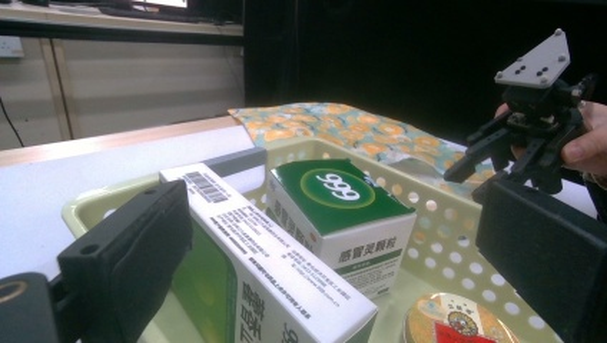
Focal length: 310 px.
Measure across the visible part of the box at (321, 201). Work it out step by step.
Real size ≈ 11.3 cm
Edge pixels: (276, 168), (400, 260)
Apparent size = √((400 − 276)² + (260 − 168)²) = 154 px
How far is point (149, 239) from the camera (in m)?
0.07
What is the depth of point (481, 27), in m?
0.84
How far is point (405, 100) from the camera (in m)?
1.07
